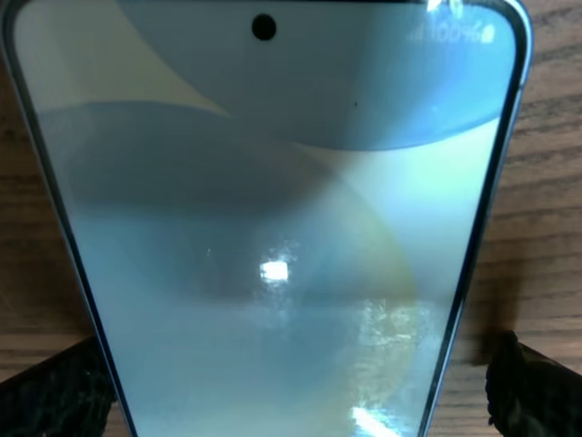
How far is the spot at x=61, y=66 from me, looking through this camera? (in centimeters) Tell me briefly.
Close to 6.2 cm.
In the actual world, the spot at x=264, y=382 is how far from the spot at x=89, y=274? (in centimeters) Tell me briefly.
Somewhere around 4.6 cm.
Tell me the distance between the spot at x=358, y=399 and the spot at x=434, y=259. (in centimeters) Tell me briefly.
roughly 4.3 cm
